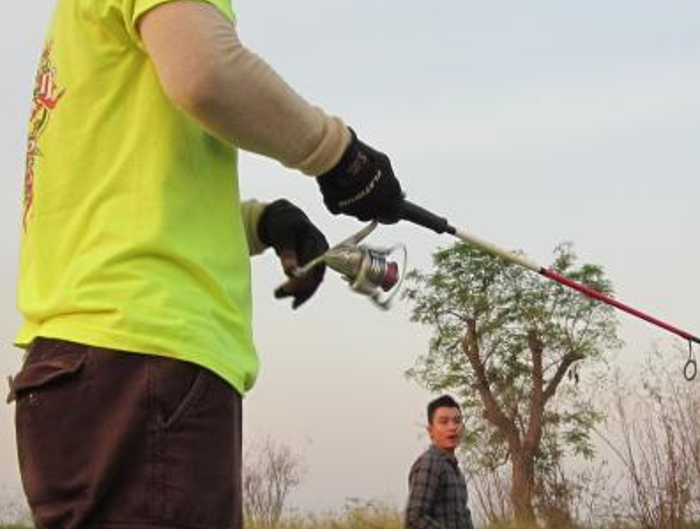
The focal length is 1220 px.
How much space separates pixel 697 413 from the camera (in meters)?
16.2

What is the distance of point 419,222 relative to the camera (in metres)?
2.64

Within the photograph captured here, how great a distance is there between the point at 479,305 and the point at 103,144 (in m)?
21.6

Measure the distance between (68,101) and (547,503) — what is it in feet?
52.5

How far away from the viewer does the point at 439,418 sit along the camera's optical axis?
7285 millimetres

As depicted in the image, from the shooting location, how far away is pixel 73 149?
2021 millimetres

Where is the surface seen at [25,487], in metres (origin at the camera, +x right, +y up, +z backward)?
(-0.49, -0.34, -1.91)

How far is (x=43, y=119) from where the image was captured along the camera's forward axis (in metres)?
2.13

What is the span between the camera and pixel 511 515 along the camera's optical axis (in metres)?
17.3

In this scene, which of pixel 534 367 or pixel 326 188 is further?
pixel 534 367

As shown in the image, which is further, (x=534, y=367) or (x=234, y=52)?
(x=534, y=367)

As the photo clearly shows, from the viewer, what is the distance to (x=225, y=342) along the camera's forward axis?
6.26 ft

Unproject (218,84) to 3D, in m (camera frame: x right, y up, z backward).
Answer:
(-0.19, 0.26, -1.85)

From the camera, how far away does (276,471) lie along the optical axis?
1573 cm

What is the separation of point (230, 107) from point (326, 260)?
1.83ft

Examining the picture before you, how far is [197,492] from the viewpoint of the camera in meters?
1.78

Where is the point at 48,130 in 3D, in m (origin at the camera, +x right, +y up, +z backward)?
(-0.49, 0.22, -2.08)

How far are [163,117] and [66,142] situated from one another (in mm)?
175

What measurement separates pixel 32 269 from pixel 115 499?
1.52 feet

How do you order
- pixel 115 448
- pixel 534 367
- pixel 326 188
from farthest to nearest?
1. pixel 534 367
2. pixel 326 188
3. pixel 115 448

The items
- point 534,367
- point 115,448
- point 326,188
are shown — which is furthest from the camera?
point 534,367

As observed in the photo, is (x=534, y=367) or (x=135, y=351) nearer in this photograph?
(x=135, y=351)

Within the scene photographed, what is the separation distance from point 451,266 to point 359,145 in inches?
855
